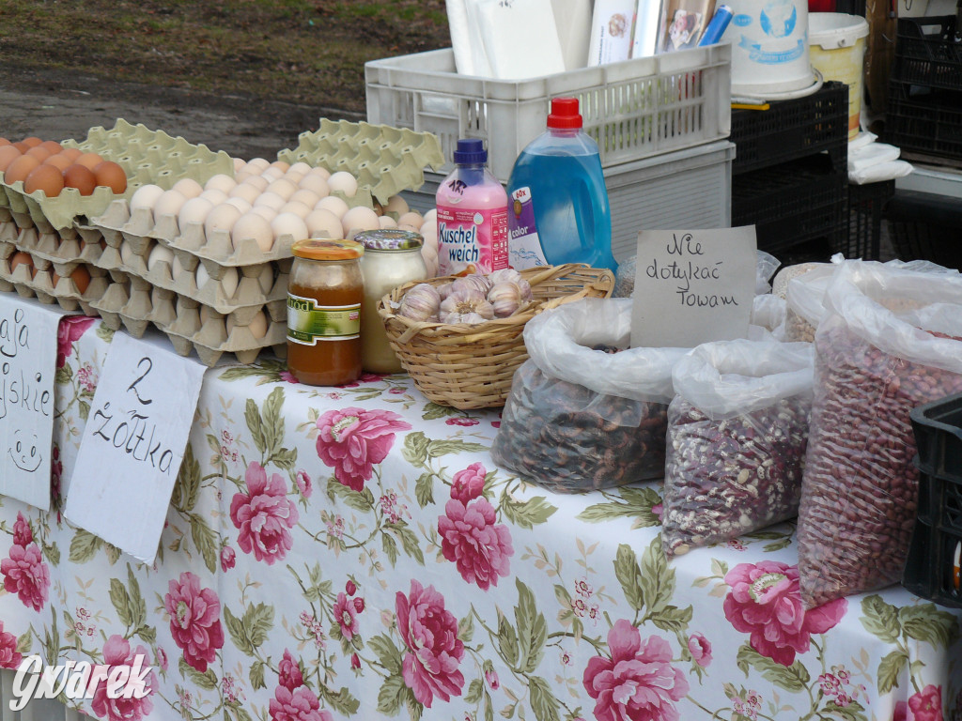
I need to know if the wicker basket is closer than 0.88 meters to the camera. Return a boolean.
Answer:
False
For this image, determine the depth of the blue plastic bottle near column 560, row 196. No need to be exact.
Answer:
~1.9 meters
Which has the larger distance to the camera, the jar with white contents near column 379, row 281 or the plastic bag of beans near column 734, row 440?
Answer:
The jar with white contents
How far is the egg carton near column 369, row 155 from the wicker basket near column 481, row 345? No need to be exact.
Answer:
~0.6 meters
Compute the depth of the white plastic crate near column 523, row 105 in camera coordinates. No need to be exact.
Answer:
~2.1 meters
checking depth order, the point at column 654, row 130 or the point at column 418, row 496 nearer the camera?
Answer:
The point at column 418, row 496
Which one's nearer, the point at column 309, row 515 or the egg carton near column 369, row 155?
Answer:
The point at column 309, row 515
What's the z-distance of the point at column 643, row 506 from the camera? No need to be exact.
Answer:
~1.6 meters
